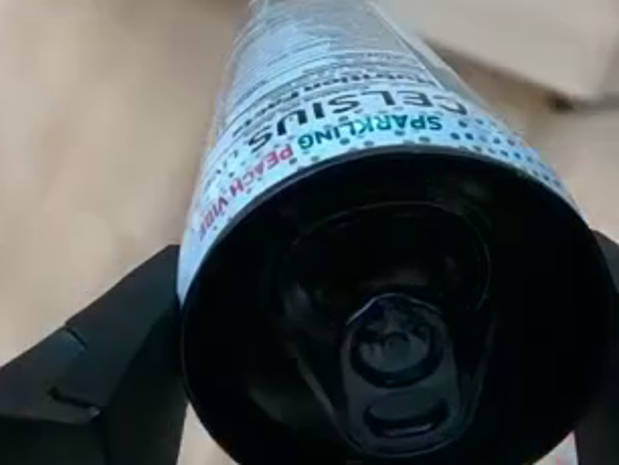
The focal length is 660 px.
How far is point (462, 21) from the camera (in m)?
0.34
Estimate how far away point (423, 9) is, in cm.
34.3
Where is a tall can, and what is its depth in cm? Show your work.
Location: (397, 294)
Endpoints: (193, 205), (614, 316)
Apparent span = √((614 − 193)² + (316 − 205)²) = 435 px
Real span ≈ 5.3 cm
Distance = focal length × real span ÷ apparent span = 660 × 5.3 ÷ 435 = 8.0 cm
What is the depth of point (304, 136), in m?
0.08
